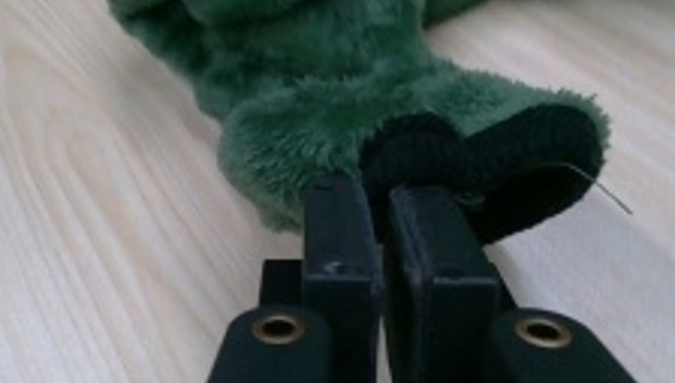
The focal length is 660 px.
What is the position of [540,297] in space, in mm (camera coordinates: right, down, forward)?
(49, 26, 162)

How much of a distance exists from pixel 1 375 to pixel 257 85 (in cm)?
9.9

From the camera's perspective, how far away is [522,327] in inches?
2.84

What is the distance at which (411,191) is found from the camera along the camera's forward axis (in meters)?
0.097

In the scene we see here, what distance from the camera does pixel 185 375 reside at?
0.158 metres

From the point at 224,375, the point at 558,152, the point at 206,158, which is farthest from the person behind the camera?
the point at 206,158

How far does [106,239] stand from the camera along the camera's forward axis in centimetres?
18.0

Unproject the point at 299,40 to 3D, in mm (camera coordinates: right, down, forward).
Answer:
(-10, -39, 170)

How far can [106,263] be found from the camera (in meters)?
0.176

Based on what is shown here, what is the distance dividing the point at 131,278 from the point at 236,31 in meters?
0.071

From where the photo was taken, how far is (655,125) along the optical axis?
0.605 ft

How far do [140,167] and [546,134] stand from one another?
122 millimetres

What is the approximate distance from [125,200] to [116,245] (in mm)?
14

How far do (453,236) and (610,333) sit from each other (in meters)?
0.092

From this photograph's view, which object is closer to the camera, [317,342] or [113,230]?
[317,342]

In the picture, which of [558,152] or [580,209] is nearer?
[558,152]

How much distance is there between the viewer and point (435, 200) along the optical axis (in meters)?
0.094

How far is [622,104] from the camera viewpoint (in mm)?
189

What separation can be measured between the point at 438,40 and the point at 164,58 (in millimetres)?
85

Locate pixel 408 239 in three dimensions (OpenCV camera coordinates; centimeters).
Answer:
(0.9, 0.6, 8.5)

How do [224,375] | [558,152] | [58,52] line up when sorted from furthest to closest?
1. [58,52]
2. [558,152]
3. [224,375]

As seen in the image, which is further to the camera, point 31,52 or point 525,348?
point 31,52

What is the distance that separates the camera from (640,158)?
0.180 metres
